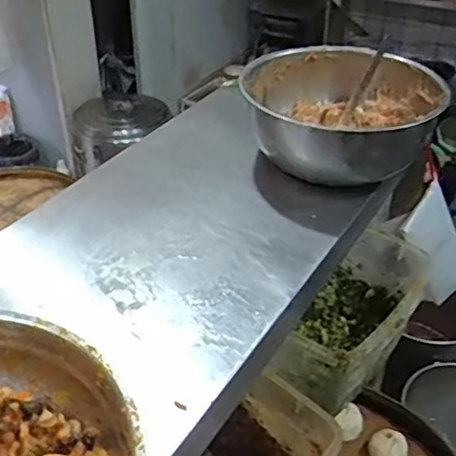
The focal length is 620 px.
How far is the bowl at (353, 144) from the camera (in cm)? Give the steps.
Edge pixels: (240, 91), (451, 91)
Actual span ≈ 22.1 cm
Span in pixels = 451 - 240 = 211 px
Depth = focal length · actual span / span in pixels = 620 · 22.1 / 211 = 64.9 cm
